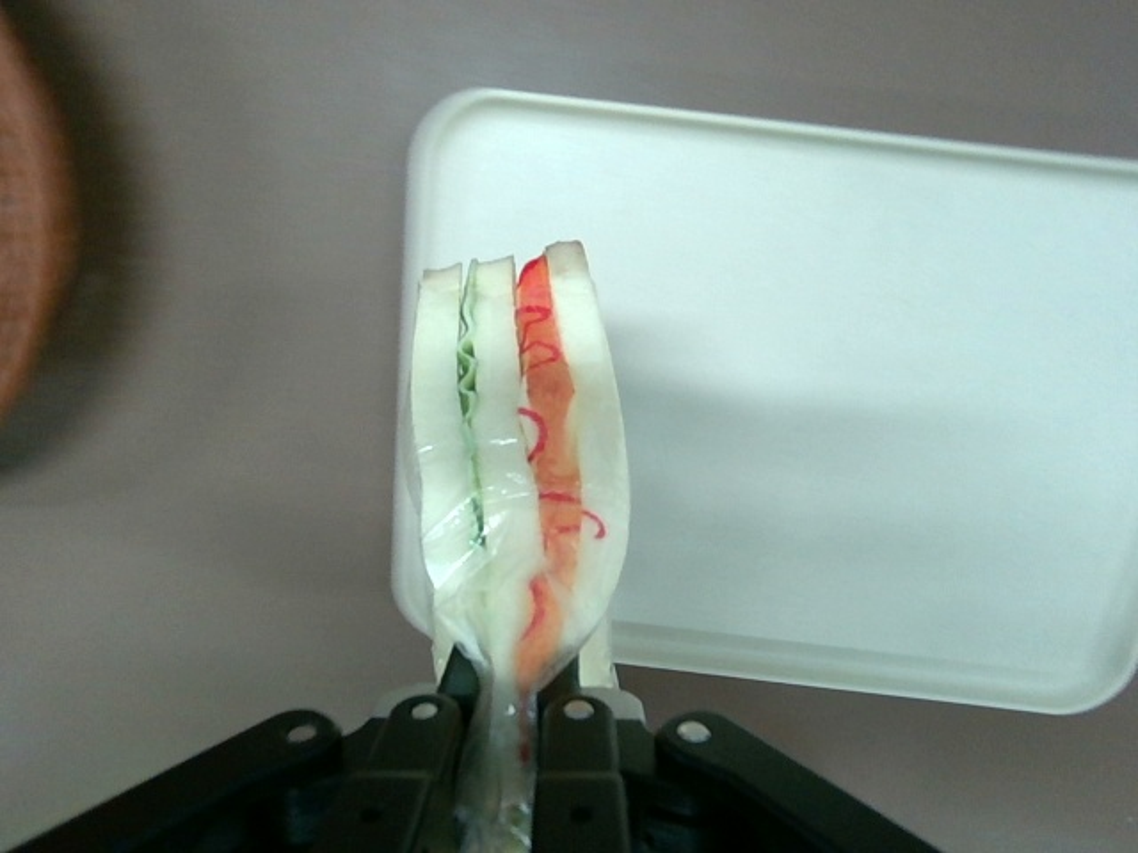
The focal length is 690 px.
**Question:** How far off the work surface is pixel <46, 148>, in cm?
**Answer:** 5.1 cm.

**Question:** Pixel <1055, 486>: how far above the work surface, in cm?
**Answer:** 0.0 cm.

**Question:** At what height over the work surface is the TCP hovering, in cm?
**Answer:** 18.4 cm.

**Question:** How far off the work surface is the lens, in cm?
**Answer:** 32.7 cm.

